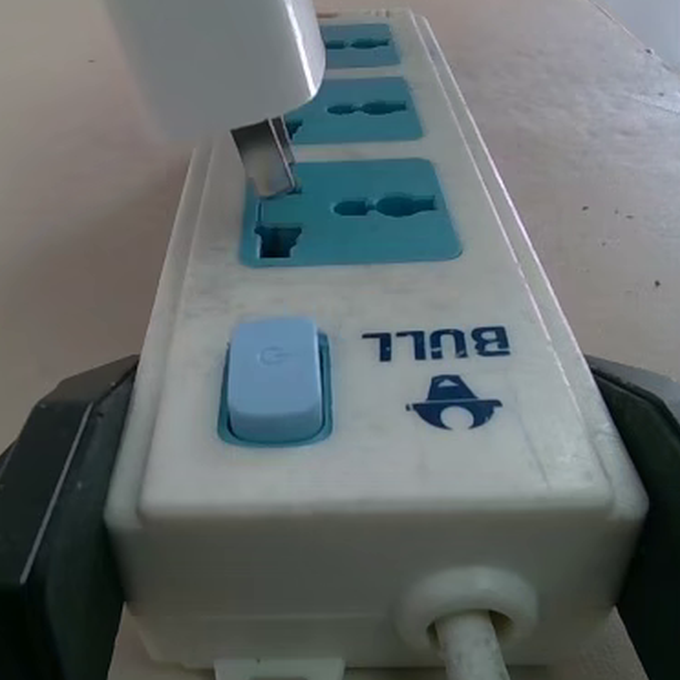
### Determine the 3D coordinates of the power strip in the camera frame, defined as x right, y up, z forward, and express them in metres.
(0.018, -0.016, 0.074)

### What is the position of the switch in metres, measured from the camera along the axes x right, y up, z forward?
(-0.002, -0.004, 0.086)

